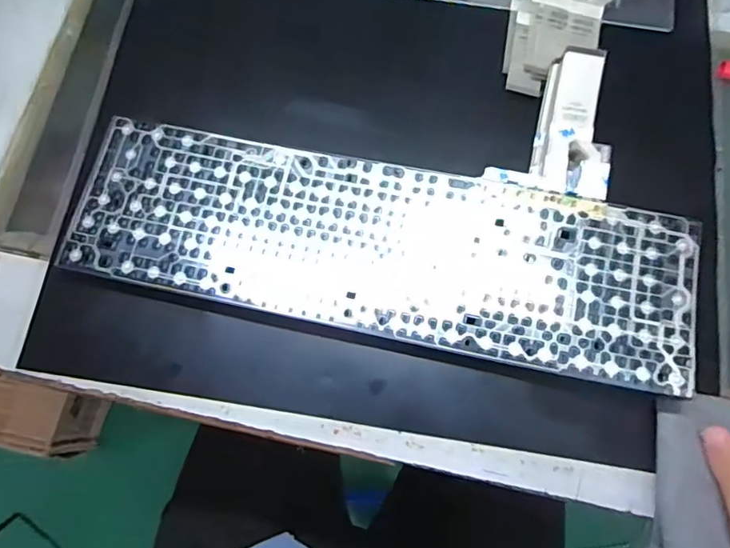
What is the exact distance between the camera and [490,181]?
0.375 m

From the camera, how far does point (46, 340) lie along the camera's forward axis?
384 millimetres

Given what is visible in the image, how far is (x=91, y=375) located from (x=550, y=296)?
32.0cm

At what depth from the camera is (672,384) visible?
33.4 cm

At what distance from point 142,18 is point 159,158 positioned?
14.3 centimetres

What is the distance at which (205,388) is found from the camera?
36.9 cm

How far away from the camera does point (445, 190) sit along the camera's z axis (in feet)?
1.231

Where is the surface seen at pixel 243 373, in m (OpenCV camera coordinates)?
(-0.084, 0.069, 0.375)

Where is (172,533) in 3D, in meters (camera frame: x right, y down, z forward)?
(-0.204, 0.274, 0.574)

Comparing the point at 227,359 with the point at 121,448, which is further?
the point at 121,448

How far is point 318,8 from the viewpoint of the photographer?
0.441 m

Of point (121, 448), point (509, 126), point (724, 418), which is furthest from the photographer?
point (121, 448)

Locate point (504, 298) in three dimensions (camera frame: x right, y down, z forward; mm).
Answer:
(94, 17, 360)

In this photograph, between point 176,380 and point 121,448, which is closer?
point 176,380

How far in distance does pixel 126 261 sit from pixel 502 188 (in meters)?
0.267

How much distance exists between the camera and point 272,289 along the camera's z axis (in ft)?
1.202

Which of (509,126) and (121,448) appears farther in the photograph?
(121,448)

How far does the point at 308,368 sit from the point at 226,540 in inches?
12.11

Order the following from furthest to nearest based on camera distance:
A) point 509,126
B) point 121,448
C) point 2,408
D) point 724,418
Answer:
point 121,448, point 2,408, point 509,126, point 724,418

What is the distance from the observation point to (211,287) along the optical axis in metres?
0.369

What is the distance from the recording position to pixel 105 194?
391 millimetres

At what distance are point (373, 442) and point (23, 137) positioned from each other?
360mm
